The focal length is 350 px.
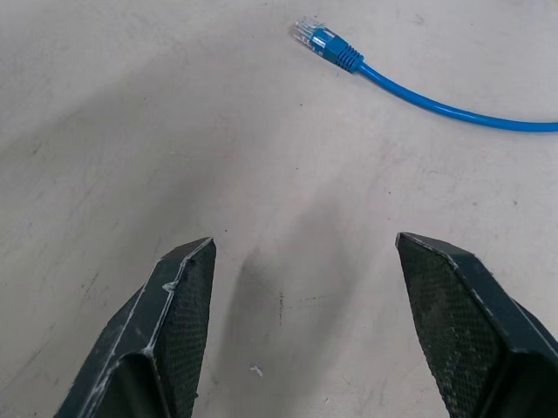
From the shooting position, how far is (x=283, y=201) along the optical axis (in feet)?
0.434

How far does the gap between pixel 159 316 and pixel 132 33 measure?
0.161m

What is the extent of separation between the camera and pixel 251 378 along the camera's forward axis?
10.2cm

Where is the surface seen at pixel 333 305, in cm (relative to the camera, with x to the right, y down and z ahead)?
(2.0, 3.2, 11.5)

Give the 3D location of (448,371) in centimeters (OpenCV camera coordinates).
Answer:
(3.7, 3.4, 7.1)

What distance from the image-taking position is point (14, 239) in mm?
117

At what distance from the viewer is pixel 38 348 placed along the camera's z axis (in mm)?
101

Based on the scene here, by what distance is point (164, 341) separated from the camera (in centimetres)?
6.2

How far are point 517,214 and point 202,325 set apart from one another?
13.5cm

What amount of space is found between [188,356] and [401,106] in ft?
0.475

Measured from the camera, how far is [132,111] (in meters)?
0.148

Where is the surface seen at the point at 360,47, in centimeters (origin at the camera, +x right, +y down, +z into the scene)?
(4.5, -8.4, 17.7)

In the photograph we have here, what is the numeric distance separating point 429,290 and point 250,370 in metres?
0.057

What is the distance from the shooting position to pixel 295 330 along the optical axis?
0.361ft

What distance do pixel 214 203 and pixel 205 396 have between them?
2.53 inches

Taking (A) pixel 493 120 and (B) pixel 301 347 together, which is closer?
(B) pixel 301 347

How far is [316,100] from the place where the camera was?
15.9 cm

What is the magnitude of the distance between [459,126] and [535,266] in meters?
0.069

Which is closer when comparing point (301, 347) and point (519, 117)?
point (301, 347)

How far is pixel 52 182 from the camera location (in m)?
0.128
